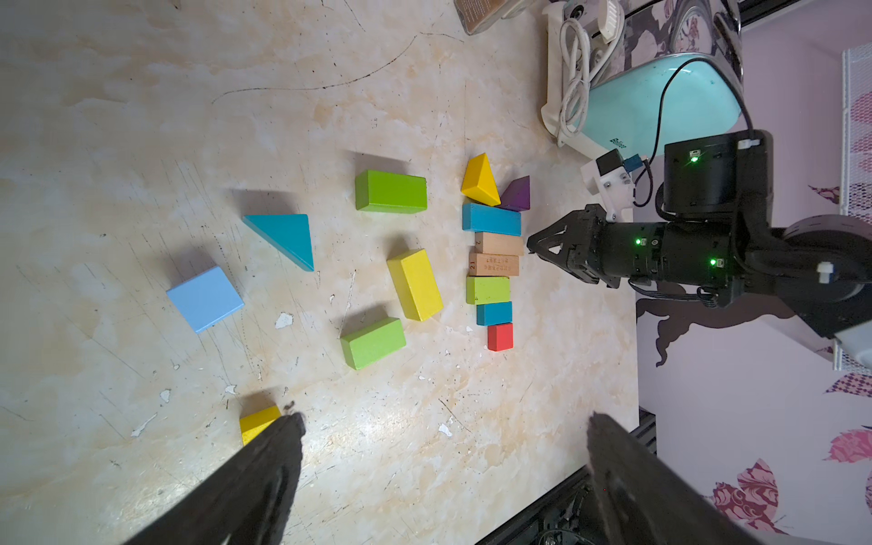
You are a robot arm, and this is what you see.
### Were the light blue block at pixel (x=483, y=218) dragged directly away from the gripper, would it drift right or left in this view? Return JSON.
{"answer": "right"}

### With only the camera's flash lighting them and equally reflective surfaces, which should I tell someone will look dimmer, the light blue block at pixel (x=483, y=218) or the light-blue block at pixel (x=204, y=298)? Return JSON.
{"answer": "the light blue block"}

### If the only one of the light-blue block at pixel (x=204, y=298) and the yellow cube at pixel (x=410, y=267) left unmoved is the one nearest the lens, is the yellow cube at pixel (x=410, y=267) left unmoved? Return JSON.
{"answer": "no"}

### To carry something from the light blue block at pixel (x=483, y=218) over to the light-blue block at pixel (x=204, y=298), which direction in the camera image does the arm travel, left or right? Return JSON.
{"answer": "left"}

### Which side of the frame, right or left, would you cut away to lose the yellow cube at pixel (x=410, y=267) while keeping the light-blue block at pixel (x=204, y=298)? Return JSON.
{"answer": "right"}

